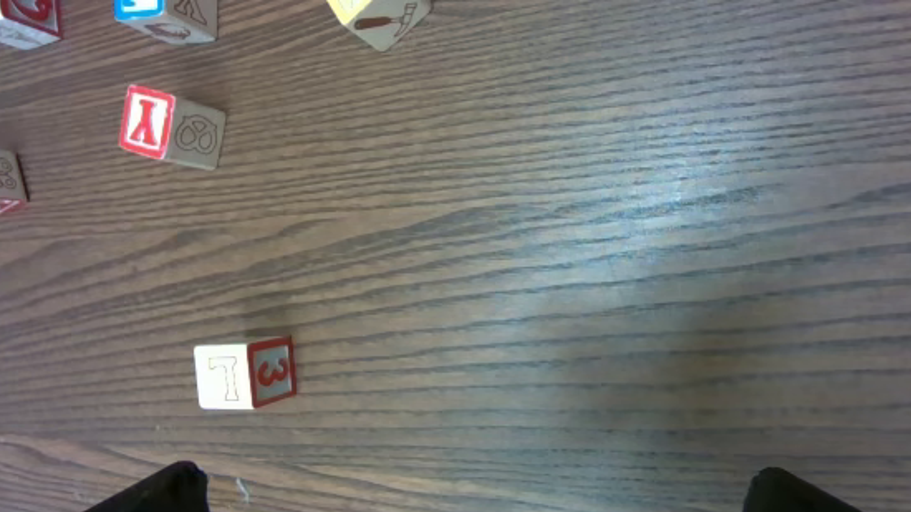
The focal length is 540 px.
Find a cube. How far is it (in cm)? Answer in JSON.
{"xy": [247, 371], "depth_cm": 23.5}
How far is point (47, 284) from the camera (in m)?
0.319
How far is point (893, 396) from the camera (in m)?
0.183
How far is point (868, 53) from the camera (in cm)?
17.9
